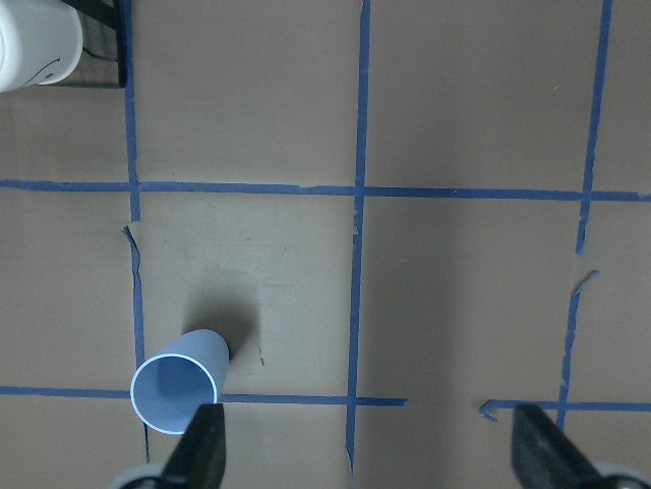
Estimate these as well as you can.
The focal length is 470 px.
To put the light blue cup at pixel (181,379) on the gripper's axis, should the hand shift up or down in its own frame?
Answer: down
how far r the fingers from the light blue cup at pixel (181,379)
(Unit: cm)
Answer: 40 cm
